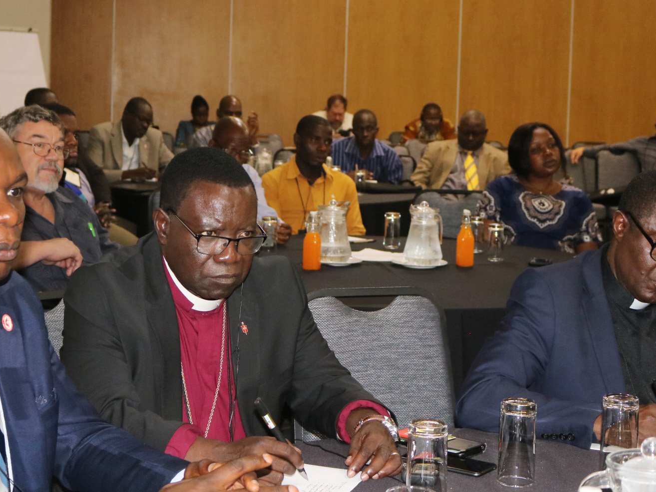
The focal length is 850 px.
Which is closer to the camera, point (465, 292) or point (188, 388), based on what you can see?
point (188, 388)

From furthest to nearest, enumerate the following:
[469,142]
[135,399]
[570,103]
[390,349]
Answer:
[570,103], [469,142], [390,349], [135,399]

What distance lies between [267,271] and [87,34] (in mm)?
10092

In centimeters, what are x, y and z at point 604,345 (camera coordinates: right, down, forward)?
(72, 26, 224)

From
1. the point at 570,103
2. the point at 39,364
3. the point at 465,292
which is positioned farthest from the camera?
the point at 570,103

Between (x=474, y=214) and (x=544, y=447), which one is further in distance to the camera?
(x=474, y=214)

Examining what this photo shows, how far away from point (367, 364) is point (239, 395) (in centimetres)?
42

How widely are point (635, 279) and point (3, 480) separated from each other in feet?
5.19

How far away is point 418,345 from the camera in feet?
7.91

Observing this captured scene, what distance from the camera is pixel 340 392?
210cm

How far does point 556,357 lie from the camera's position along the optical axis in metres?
2.24

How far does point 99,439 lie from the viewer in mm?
1716

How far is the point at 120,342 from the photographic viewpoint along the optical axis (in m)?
2.02

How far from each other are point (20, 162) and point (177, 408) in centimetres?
80

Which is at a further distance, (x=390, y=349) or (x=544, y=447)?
(x=390, y=349)

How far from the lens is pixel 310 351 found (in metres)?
2.24

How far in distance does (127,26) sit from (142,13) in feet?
0.89

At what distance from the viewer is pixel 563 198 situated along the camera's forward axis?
15.9 feet

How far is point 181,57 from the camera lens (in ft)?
38.5

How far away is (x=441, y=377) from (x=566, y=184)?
360cm

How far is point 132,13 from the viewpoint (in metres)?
11.5

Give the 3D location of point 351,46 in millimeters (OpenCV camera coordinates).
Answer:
(341, -2923, 12486)

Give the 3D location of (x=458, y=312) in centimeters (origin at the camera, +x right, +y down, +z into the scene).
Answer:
(48, 25, 316)
